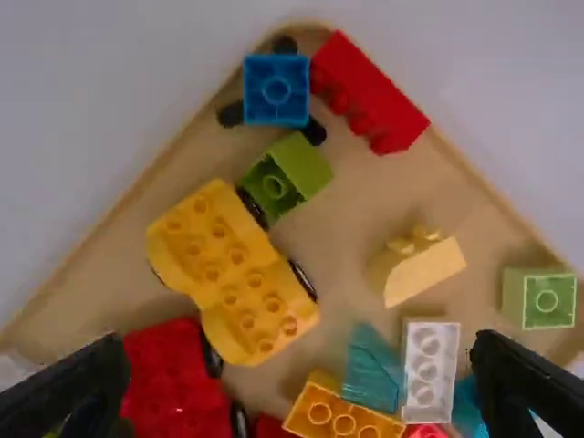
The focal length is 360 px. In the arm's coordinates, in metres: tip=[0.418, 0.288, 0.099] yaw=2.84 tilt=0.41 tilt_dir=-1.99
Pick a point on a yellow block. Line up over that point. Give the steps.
Yellow block: pixel (319, 414)
Going straight down, the gripper lands at: (292, 278)
Offset right in the picture ~ 0.015 m
Offset up in the picture ~ -0.080 m
Picture right, in the arm's axes = (cos(yaw), sin(yaw)) = (cos(2.84), sin(2.84)) = (-0.955, 0.297)
Picture up, in the arm's axes = (-sin(yaw), cos(yaw)) = (-0.297, -0.955)
Move = offset right * picture right + offset up * picture up = 0.015 * (-0.955, 0.297) + (-0.080) * (-0.297, -0.955) = (0.009, 0.081) m
New position = tip + move = (0.418, 0.288) + (0.009, 0.081) = (0.427, 0.369) m
Length of the move = sqrt(0.009**2 + 0.081**2) = 0.081 m
Lined up before moving (within 0.02 m)? 0.081 >= 0.02, so no
